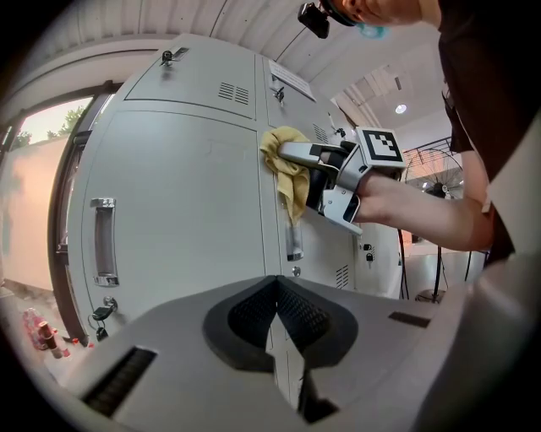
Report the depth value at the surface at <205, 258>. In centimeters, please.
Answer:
15.1
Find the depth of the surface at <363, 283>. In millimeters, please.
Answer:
386
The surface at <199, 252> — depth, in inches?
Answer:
5.8
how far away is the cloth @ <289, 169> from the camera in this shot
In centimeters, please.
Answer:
20.7
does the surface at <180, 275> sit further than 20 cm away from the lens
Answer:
no
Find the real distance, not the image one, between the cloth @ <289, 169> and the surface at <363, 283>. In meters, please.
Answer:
0.486
